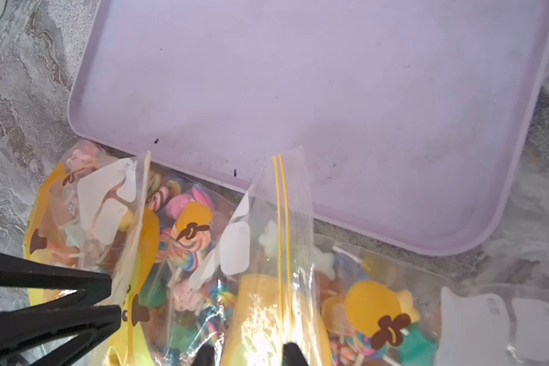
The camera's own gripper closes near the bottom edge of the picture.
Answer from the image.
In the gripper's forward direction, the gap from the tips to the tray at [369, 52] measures 0.167 m.
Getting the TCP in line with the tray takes 0.088 m to the right and 0.080 m up.
